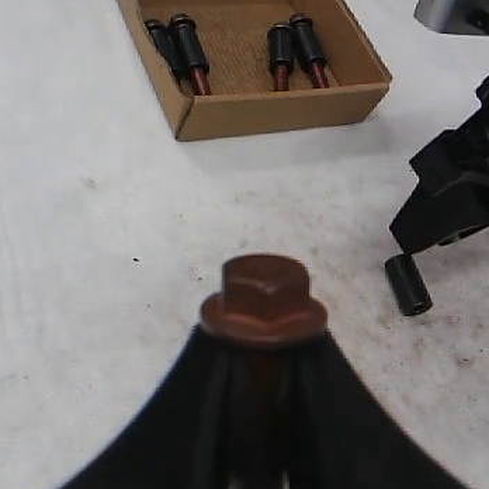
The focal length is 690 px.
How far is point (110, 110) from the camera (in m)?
0.44
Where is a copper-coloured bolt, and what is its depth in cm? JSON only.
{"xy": [263, 297], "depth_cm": 10.3}
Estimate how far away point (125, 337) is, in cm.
34.9
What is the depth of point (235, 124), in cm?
44.7
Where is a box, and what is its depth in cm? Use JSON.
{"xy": [264, 108], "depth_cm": 44.3}
